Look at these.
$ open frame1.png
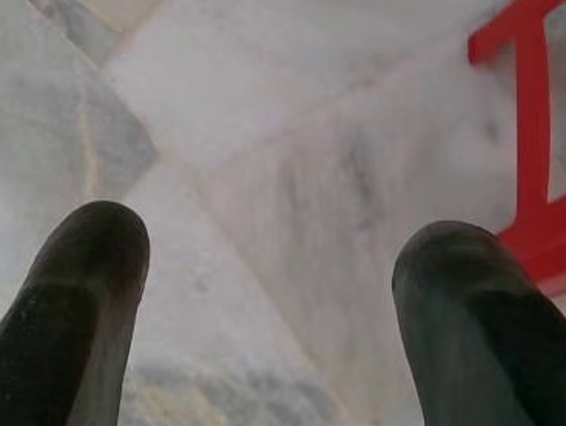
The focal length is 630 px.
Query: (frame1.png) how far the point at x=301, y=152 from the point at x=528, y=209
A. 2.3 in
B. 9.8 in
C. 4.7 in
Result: B. 9.8 in
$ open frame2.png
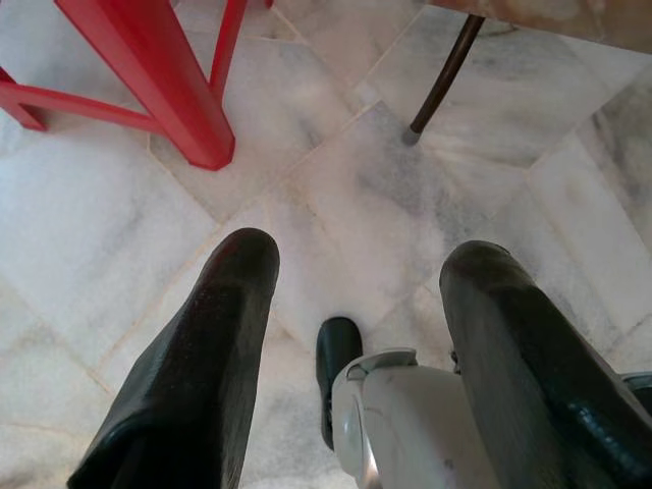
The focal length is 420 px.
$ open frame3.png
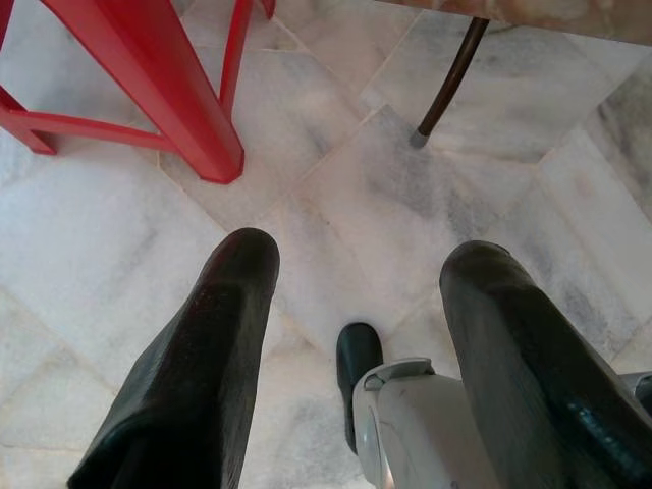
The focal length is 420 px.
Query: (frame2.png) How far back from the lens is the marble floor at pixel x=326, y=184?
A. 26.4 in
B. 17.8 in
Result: A. 26.4 in
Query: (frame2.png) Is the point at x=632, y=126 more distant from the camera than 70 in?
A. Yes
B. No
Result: B. No
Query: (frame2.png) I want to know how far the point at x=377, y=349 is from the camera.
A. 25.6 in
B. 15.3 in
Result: A. 25.6 in
